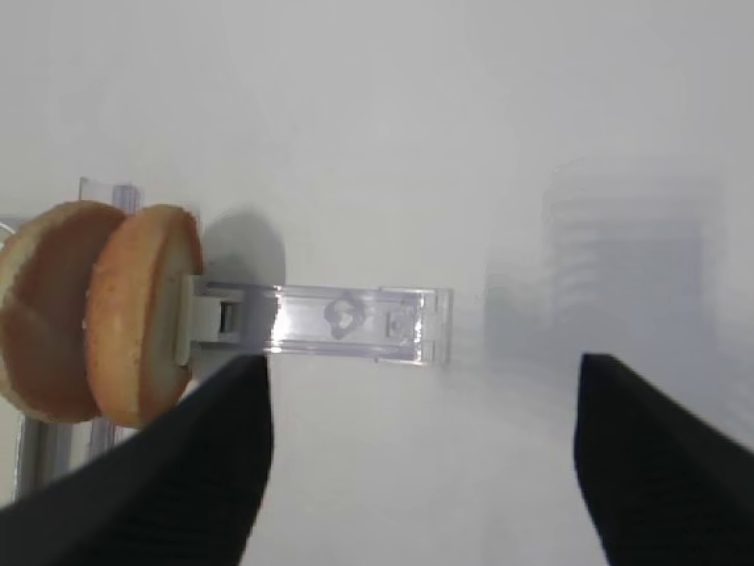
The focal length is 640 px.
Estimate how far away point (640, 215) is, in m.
0.323
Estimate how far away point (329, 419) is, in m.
0.325
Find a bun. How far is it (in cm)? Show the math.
Pixel: (136, 379)
Edge pixels: (129, 425), (152, 207)
Size in the image = √((152 − 129)² + (425 − 207)²) = 219 px
Real size ≈ 8.6 cm
Distance = focal length × real size / size in the image = 640 × 8.6 / 219 = 25.1 cm
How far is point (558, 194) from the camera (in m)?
0.325
